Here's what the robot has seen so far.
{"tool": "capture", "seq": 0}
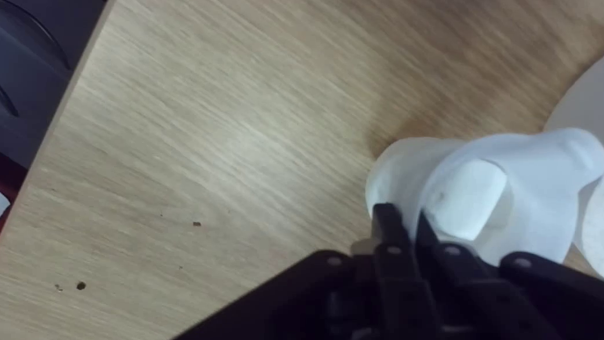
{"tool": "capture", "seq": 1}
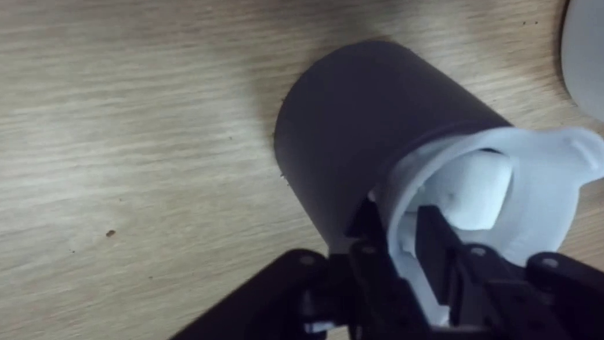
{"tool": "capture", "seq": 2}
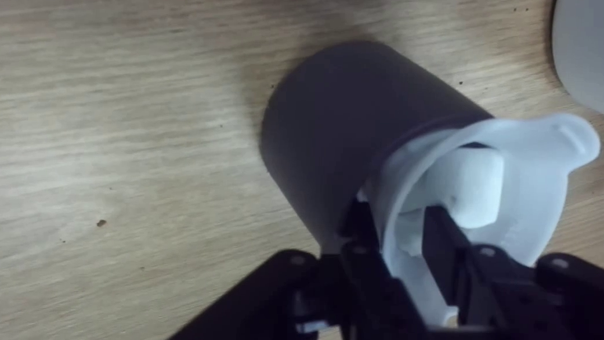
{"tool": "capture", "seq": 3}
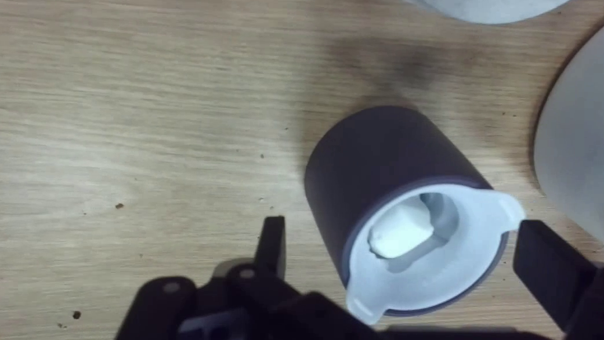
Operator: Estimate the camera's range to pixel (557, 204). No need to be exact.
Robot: About 27 centimeters
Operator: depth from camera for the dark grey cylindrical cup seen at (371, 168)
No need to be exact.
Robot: About 19 centimeters
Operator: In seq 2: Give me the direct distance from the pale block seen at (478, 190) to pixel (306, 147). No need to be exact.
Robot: About 7 centimeters
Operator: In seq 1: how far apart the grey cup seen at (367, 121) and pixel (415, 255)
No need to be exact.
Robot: About 6 centimeters
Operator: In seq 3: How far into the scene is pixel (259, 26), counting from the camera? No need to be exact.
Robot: About 22 centimeters
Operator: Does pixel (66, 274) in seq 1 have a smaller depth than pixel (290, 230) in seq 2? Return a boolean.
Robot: True
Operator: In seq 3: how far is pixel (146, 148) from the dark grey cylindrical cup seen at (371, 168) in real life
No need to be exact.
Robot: About 13 centimeters
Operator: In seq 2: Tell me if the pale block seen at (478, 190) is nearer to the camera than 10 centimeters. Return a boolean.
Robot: False
